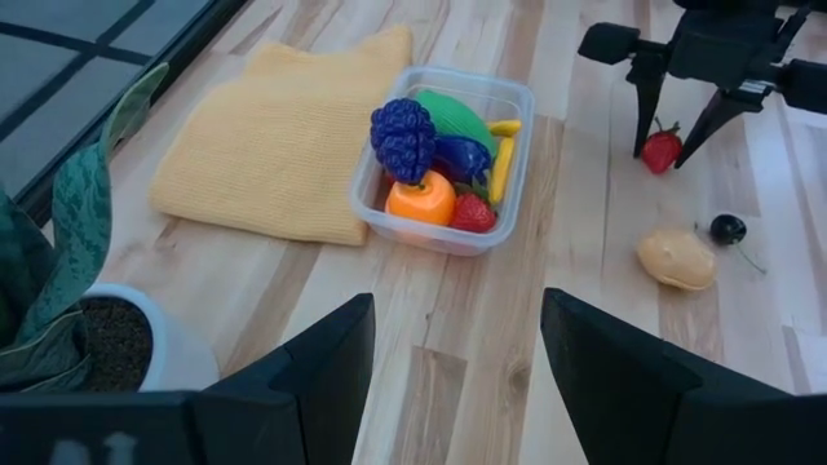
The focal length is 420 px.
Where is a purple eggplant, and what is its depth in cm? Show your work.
Pixel: (460, 155)
Endpoints: (459, 183), (465, 136)
Apparent size = sqrt((465 - 459)^2 + (183 - 136)^2) = 47 px
Real size ≈ 3.9 cm
Depth = focal length * real size / apparent size = 420 * 3.9 / 47 = 34.9 cm
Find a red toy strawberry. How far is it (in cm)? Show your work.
Pixel: (662, 149)
Endpoints: (652, 171), (670, 128)
Apparent size = sqrt((670 - 652)^2 + (171 - 128)^2) = 47 px
Real size ≈ 4.0 cm
Depth = focal length * real size / apparent size = 420 * 4.0 / 47 = 35.7 cm
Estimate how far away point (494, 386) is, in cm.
28.4
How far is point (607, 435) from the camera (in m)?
0.08
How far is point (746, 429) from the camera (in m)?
0.05
